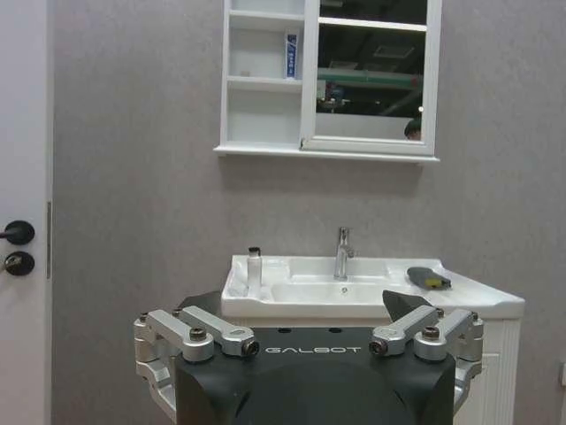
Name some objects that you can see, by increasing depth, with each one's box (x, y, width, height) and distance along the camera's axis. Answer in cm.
black door handle: [0, 220, 35, 25]; 70.2 cm
white door: [0, 0, 52, 425]; 71.1 cm
clear bottle: [248, 247, 15, 51]; 94.9 cm
white sink: [221, 256, 303, 63]; 119.9 cm
white mirror cabinet: [215, 0, 226, 163]; 122.2 cm
blue toothpaste box: [285, 29, 14, 50]; 123.7 cm
chrome faucet: [334, 227, 22, 55]; 125.4 cm

